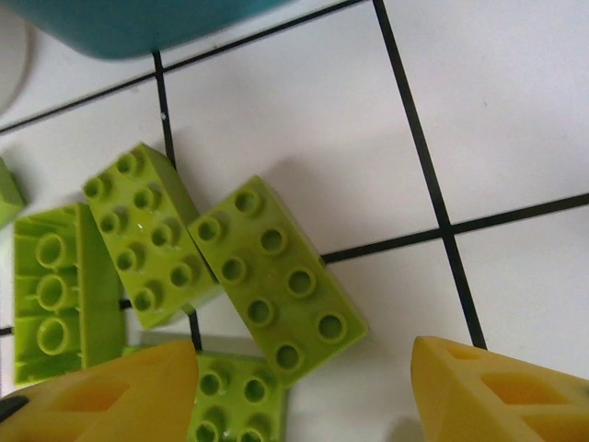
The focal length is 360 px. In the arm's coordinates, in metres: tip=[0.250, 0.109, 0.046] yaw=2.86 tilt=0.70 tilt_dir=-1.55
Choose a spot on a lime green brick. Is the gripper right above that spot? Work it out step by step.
Lime green brick: pixel (301, 318)
Going straight down, the gripper lands at: (316, 350)
Gap right in the picture ≈ -0.005 m
Gap up in the picture ≈ 0.009 m
Picture right, in the arm's axes = (cos(yaw), sin(yaw)) = (cos(2.86), sin(2.86)) = (-0.961, 0.278)
Picture up, in the arm's axes = (-sin(yaw), cos(yaw)) = (-0.278, -0.961)
Move = gap right * picture right + gap up * picture up = -0.005 * (-0.961, 0.278) + 0.009 * (-0.278, -0.961) = (0.002, -0.010) m
Target = tip + move = (0.250, 0.109) + (0.002, -0.010) = (0.252, 0.099) m
Distance to move = sqrt(0.002^2 + (-0.010)^2) = 0.010 m
Lined up (within 0.02 m)? 0.010 < 0.02, so yes
